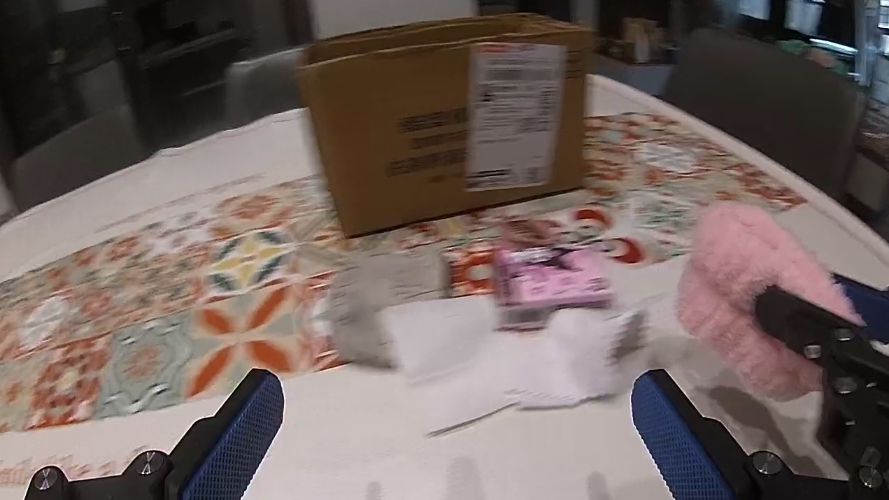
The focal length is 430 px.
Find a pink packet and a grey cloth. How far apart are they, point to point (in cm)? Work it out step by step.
Pink packet: at (550, 284), depth ≈ 25.7 cm
Grey cloth: at (372, 308), depth ≈ 27.0 cm
Offset across the image ≈ 11.2 cm
Depth offset = 27.0 - 25.7 = 1.3 cm
Total distance = sqrt(offset across the image^2 + depth offset^2) = sqrt(11.2^2 + 1.3^2) = 11.3 cm
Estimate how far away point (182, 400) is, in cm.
23.0
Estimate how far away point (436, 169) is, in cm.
34.0
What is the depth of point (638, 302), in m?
0.275
